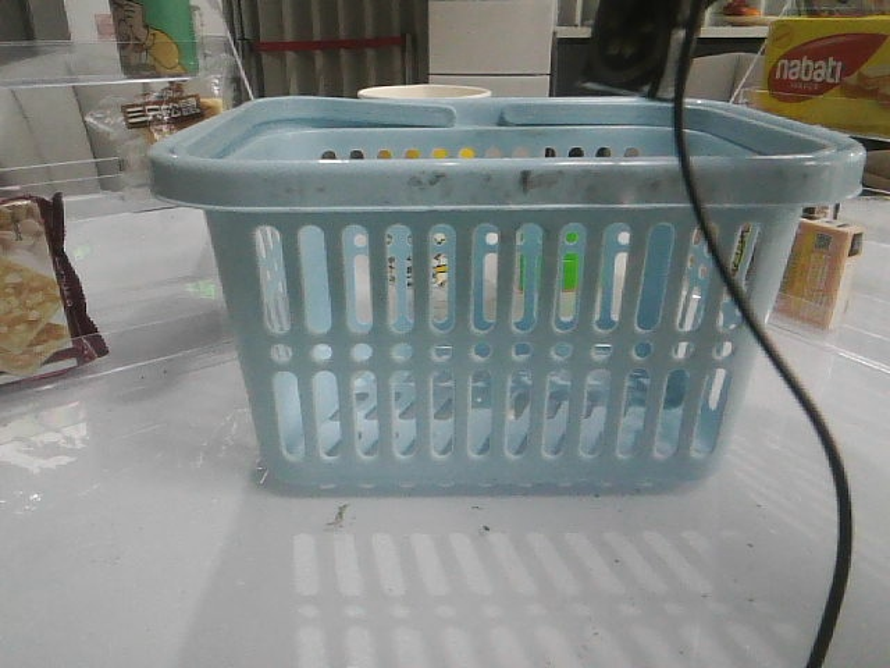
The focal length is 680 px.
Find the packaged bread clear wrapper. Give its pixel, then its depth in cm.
(123, 118), 54.6 cm
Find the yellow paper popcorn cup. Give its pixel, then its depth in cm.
(391, 93), 66.7 cm
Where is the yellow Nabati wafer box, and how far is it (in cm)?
(835, 71), 58.4 cm
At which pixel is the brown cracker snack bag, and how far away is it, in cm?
(46, 329), 47.2 cm
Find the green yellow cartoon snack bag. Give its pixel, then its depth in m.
(153, 38), 0.585 m
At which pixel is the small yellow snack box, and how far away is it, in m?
(812, 279), 0.539 m
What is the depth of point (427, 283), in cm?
30.9
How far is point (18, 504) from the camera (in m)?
0.365
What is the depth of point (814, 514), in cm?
35.5
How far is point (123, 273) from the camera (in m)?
0.694
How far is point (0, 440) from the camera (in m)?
0.420
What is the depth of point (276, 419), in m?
0.344
